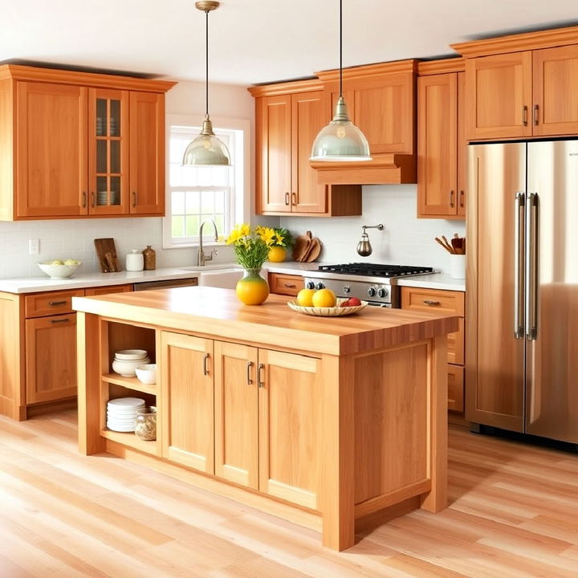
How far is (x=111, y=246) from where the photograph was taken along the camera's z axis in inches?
274

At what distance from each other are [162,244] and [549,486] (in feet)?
13.1

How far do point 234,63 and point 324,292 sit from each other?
9.53 ft

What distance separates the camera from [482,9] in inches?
185

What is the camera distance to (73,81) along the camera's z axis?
6.30 metres

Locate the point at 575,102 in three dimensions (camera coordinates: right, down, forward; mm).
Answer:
(1696, -1106, 5039)

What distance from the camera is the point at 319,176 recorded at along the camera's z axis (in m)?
6.90

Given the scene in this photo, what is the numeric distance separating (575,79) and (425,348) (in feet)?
6.84

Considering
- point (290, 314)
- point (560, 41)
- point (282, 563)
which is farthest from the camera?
point (560, 41)

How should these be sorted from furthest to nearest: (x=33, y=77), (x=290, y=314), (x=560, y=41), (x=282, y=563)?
(x=33, y=77) → (x=560, y=41) → (x=290, y=314) → (x=282, y=563)

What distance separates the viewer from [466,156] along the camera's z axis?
5.84 m

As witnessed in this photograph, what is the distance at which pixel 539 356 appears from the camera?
5.17 meters

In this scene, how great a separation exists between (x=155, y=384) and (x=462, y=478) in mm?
1796

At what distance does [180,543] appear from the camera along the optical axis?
12.4 ft

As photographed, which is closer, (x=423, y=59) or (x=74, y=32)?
(x=74, y=32)

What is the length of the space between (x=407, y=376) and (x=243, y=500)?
1.04 meters

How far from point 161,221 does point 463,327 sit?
2884 mm

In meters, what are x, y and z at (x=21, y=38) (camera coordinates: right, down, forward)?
(-1.69, -1.58, 5.36)

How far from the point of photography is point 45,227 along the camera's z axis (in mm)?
6613

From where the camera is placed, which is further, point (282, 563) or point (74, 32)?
point (74, 32)

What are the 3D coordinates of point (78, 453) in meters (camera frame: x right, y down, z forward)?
(-1.28, 1.00, 5.16)

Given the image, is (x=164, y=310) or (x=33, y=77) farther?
(x=33, y=77)

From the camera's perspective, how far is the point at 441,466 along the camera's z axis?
165 inches
